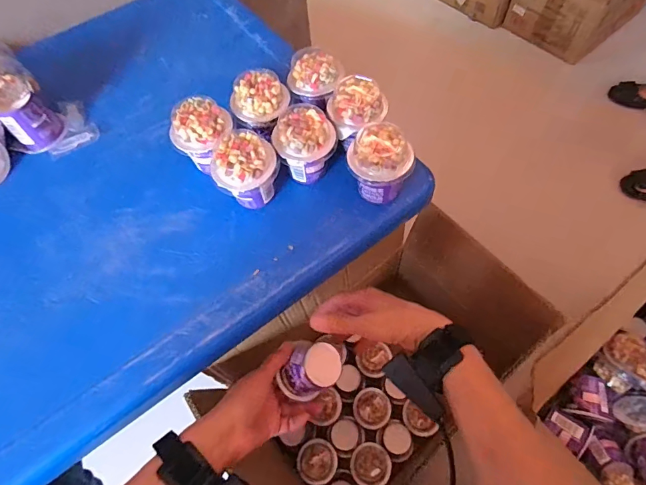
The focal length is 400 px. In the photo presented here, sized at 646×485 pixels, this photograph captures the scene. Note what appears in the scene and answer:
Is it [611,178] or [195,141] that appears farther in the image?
[611,178]

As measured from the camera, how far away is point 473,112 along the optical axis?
1.579 meters

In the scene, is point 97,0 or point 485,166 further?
point 485,166

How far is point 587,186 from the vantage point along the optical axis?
128.1cm

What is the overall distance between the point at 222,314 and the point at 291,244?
10.4 centimetres

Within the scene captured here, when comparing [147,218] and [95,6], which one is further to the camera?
[95,6]

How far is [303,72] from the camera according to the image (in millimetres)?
462

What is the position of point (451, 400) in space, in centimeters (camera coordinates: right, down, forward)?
(11.5, 14.1, 36.7)

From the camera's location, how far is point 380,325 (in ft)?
1.368

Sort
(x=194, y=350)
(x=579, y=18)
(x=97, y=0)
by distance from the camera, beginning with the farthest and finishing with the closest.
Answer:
1. (x=579, y=18)
2. (x=97, y=0)
3. (x=194, y=350)

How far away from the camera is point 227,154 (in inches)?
16.11

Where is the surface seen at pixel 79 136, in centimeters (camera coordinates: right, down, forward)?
(-32.3, -14.2, 53.4)

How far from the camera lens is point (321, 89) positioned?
18.05 inches

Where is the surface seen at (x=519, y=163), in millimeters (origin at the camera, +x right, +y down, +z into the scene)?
(733, -297, 1472)

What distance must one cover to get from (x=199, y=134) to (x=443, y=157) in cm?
144.0

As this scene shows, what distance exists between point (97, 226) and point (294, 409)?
0.324m

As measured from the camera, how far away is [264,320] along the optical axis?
43.2 cm

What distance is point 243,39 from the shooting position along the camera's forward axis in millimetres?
608

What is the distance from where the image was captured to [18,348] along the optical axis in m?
0.431

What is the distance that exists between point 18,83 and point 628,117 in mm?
1474

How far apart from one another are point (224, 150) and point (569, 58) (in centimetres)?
126.2

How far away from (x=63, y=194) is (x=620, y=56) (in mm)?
1461

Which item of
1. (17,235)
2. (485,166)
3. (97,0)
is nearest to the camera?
(17,235)
